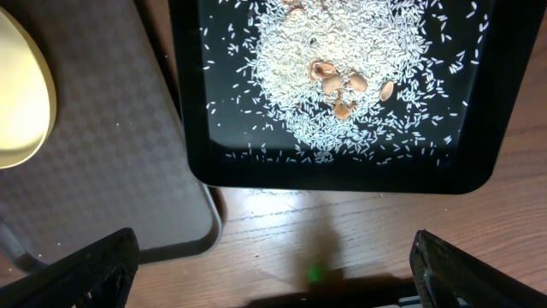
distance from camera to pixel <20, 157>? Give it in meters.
Approx. 0.303 meters.
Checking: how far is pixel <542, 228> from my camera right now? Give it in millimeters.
Approx. 299 millimeters.
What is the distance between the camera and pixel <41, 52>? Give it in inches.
Approx. 10.6 inches.
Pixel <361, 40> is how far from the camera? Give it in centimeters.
Approx. 24.0 centimeters.
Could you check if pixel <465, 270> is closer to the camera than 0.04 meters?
Nope.
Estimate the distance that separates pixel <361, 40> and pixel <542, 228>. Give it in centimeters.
Approx. 28.8 centimeters.
